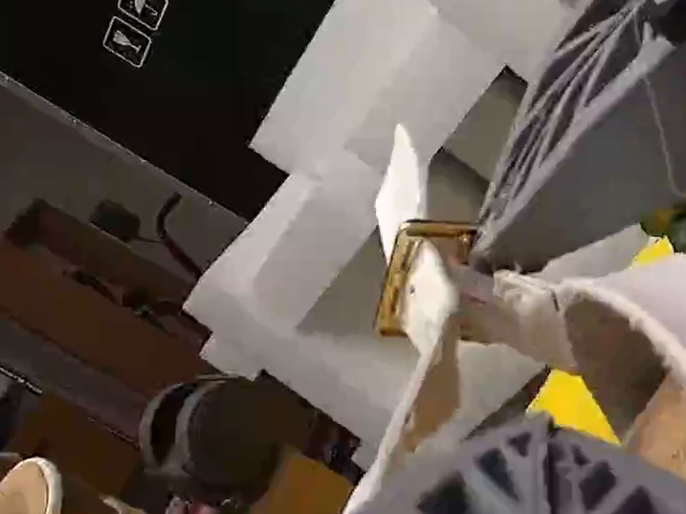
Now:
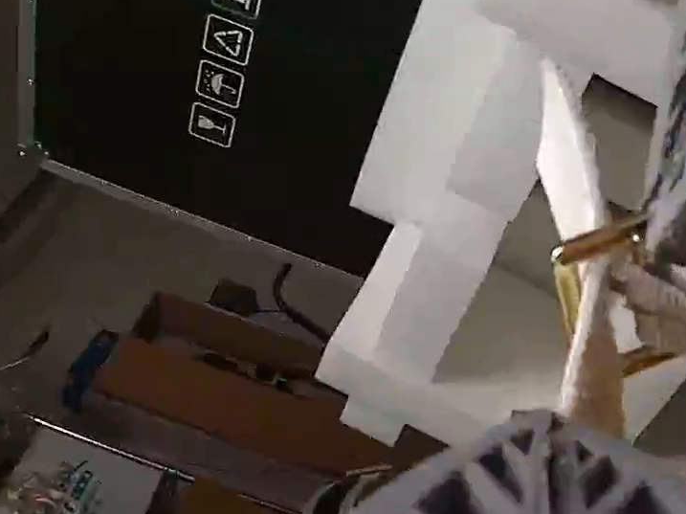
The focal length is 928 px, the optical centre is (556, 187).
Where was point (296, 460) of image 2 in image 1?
[144, 389]
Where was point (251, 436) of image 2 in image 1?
[107, 361]
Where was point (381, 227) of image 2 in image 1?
[275, 174]
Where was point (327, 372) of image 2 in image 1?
[195, 308]
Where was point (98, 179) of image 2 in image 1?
[2, 73]
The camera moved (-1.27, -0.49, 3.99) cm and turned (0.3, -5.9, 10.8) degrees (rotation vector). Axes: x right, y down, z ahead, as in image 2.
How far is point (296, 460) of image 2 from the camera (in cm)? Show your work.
Same point in image 1: (144, 389)
Lens distortion: too large to triangulate
Depth by eye ≈ 276.4 cm
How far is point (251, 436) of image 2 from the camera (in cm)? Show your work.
Same point in image 1: (107, 361)
Lens distortion: too large to triangulate
Depth by eye ≈ 277.0 cm
